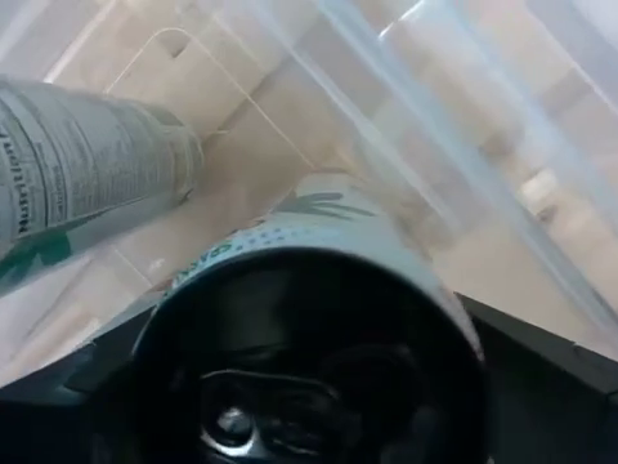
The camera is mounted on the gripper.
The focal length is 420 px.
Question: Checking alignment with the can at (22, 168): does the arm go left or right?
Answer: Left.

